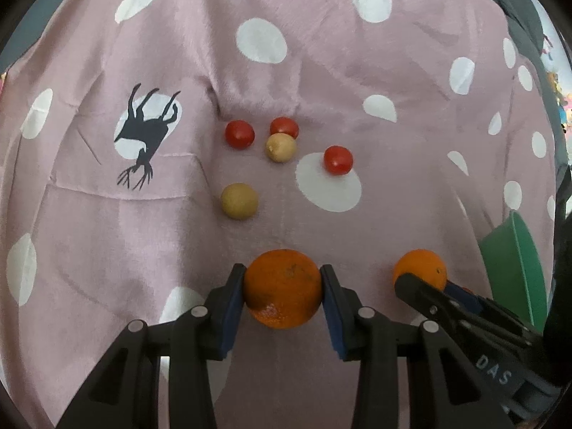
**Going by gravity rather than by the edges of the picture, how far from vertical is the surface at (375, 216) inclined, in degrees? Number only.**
90

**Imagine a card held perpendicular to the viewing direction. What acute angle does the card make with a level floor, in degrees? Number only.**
34

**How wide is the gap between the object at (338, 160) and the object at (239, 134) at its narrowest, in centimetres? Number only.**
6.7

